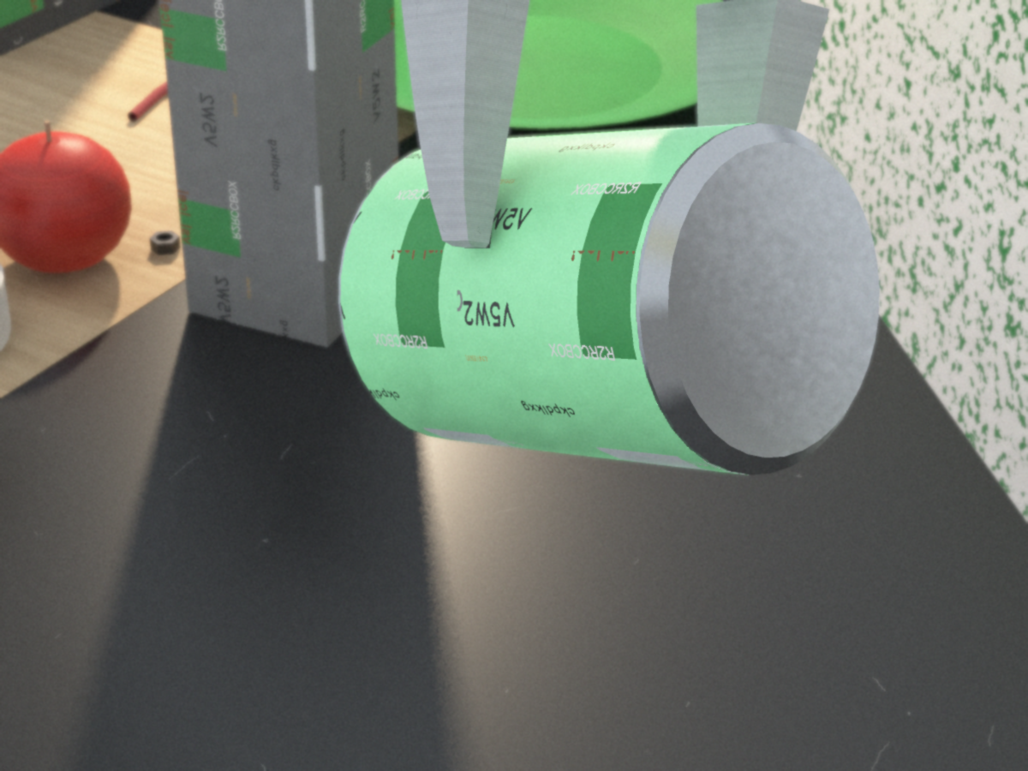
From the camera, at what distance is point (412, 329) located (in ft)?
1.482

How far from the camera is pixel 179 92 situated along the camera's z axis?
87.3cm

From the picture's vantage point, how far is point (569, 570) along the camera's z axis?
2.546 feet

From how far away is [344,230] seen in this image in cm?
89.9

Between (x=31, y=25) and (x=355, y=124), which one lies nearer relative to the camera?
(x=355, y=124)

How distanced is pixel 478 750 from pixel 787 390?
0.308 meters

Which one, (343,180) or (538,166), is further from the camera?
(343,180)

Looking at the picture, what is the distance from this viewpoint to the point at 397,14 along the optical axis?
1209 mm

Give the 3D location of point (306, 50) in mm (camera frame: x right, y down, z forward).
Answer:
(-87, -140, 833)

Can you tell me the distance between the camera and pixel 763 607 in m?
0.758

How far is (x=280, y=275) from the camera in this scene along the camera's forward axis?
0.902 meters

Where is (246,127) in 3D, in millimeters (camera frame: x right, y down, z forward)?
(-117, -113, 867)

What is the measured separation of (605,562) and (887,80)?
0.478 metres

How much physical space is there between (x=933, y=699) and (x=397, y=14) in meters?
0.639

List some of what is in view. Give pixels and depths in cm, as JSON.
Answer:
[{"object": "nut", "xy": [164, 242], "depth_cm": 97.9}]

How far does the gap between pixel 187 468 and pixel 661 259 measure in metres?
0.471

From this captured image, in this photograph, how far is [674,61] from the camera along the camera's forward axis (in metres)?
1.170

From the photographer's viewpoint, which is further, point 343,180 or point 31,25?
point 31,25
